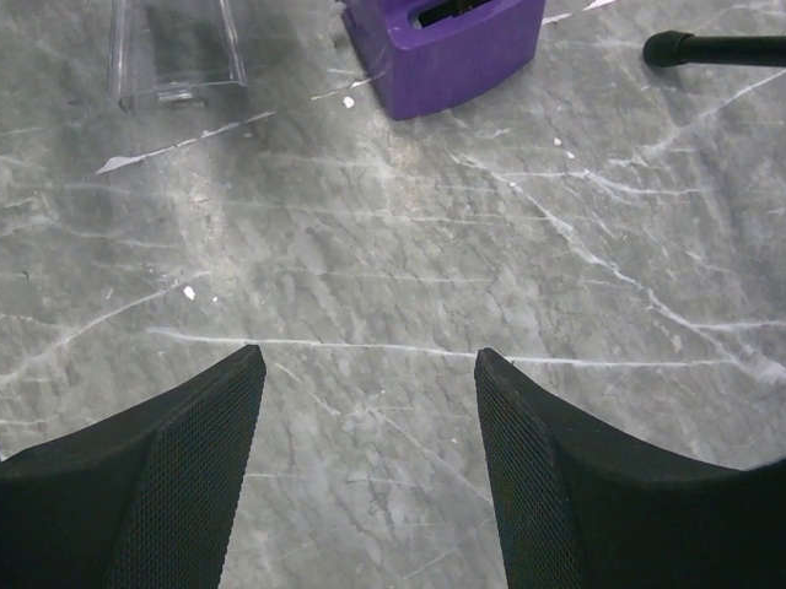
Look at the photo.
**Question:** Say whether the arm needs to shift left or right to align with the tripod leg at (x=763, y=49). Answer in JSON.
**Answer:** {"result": "right"}

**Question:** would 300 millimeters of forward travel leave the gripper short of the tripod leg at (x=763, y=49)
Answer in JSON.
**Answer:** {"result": false}

